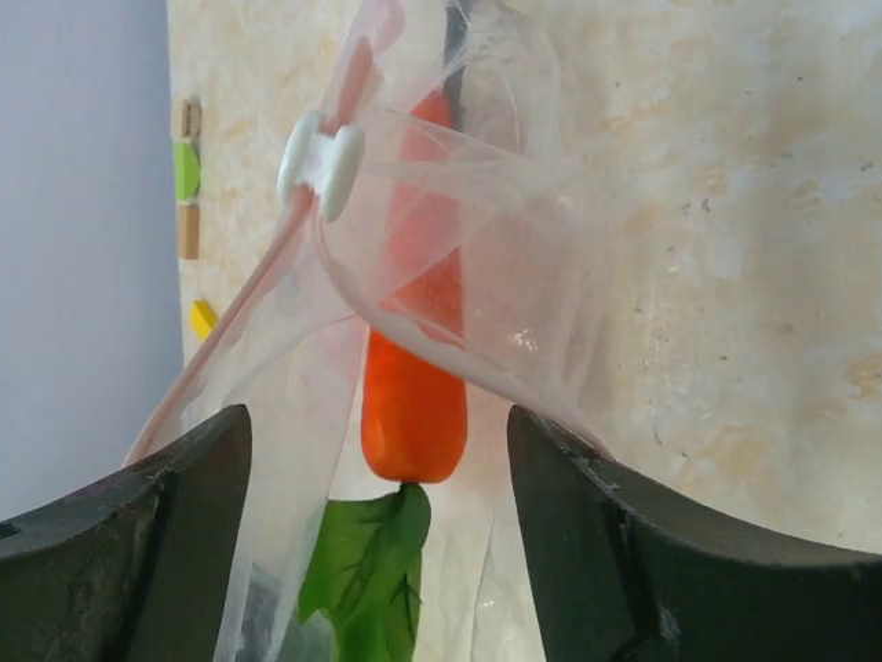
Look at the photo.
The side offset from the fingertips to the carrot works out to 0.011 m to the right.
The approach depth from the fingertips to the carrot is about 0.037 m.
